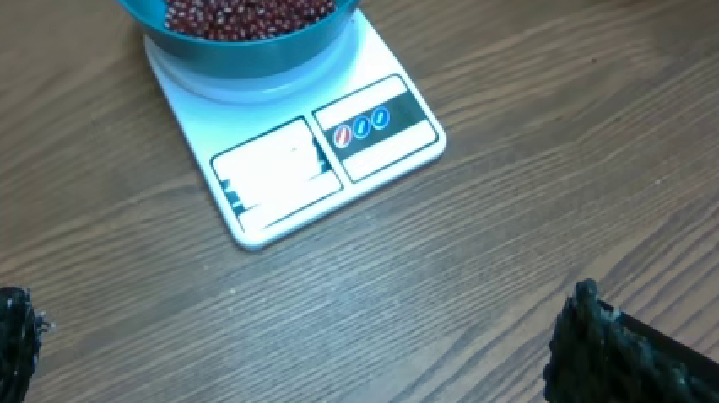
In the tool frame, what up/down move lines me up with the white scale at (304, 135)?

down by 8.9 centimetres

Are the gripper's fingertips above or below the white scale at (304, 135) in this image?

below

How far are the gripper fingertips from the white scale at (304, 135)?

roughly 26.2 centimetres

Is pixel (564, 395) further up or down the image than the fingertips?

down

